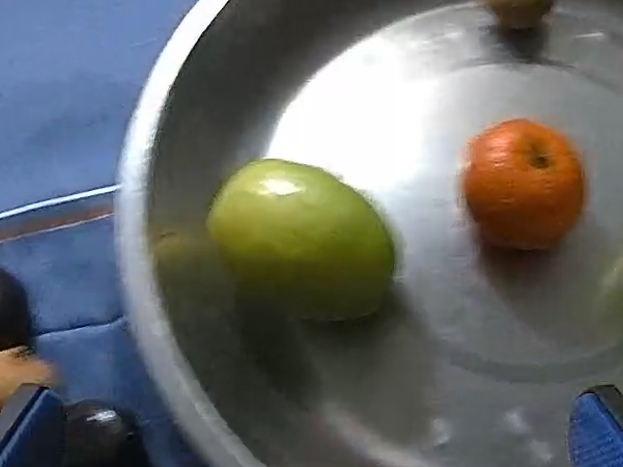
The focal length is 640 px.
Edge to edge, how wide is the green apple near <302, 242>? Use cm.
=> 4 cm.
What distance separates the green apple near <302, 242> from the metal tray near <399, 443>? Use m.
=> 0.06 m.
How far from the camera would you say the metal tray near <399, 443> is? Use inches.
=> 6 in.
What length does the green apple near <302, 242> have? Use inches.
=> 2 in.
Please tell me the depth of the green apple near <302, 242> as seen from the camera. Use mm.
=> 153 mm.
